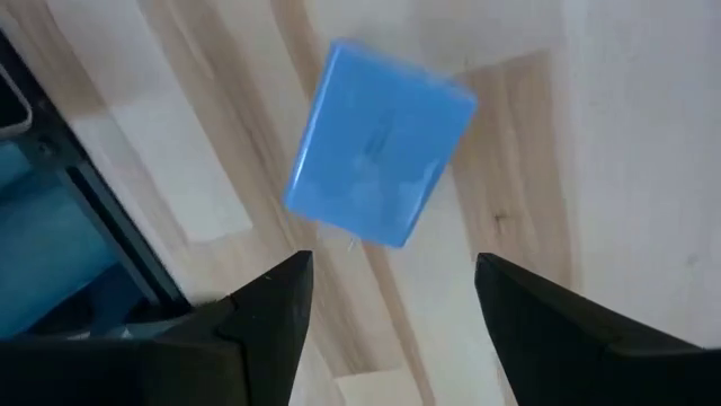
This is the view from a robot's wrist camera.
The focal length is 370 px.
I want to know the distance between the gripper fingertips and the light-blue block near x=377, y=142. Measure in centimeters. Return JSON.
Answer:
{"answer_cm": 3.7}
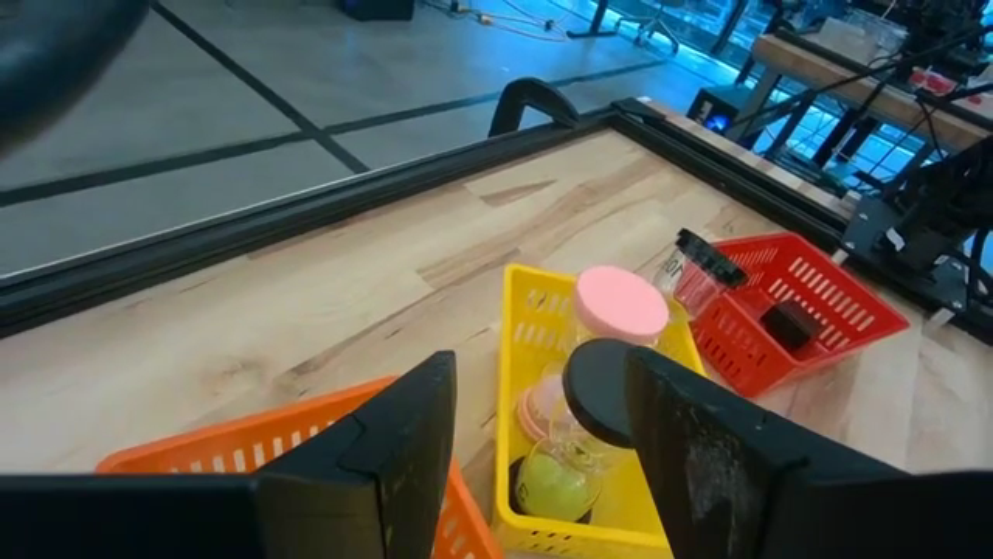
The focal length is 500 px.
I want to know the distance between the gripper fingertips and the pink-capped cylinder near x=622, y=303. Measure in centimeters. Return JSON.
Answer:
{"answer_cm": 12.3}
